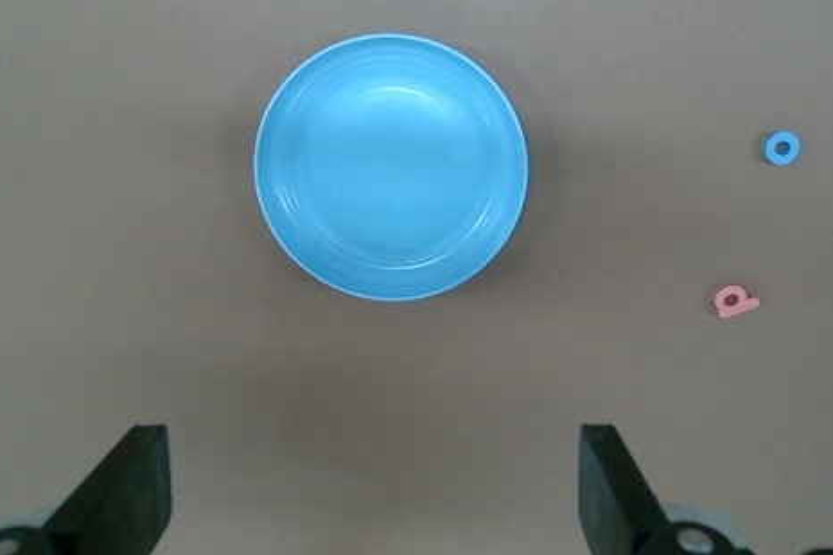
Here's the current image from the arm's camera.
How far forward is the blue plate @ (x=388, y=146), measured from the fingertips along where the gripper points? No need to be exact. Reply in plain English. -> I'd say 14 inches.
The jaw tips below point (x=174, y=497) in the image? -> No.
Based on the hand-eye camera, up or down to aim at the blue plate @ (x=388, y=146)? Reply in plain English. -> Head up to aim at the blue plate @ (x=388, y=146).
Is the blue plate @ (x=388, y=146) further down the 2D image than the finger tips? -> No.
